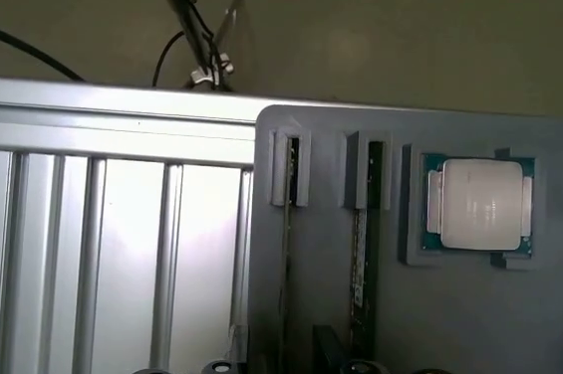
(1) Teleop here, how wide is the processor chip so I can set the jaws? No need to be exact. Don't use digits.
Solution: fifty-one millimetres
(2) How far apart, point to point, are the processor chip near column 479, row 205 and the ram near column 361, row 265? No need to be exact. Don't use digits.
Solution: sixty-two millimetres
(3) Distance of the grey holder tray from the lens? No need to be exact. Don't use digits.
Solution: one hundred ninety-three millimetres
